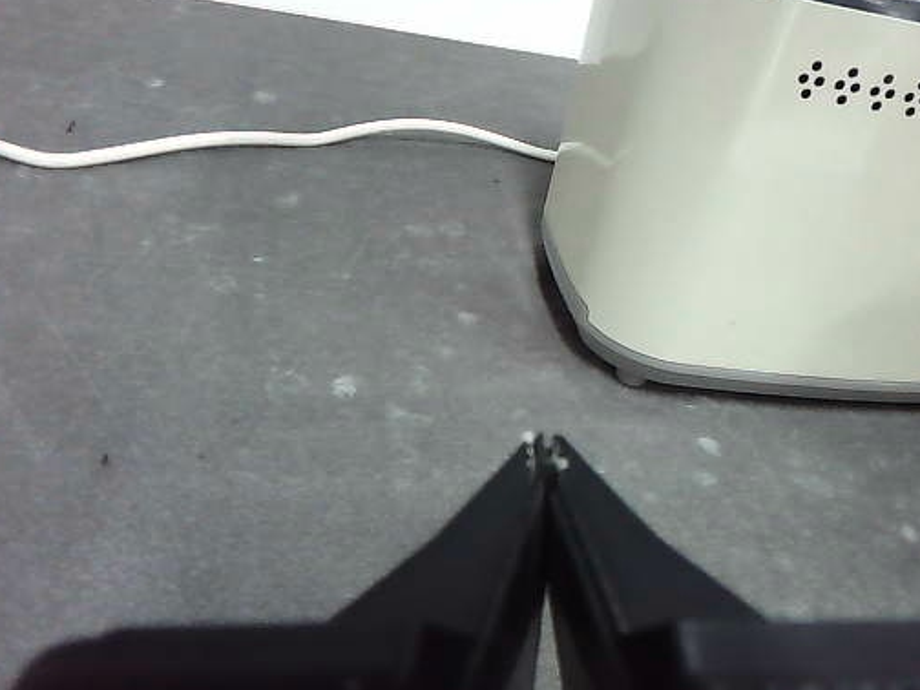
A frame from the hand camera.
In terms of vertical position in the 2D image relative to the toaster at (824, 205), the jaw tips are further down.
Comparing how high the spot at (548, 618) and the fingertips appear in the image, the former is lower.
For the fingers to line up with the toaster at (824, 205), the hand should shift 0.102 m to the right.
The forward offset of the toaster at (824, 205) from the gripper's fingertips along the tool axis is 0.182 m.
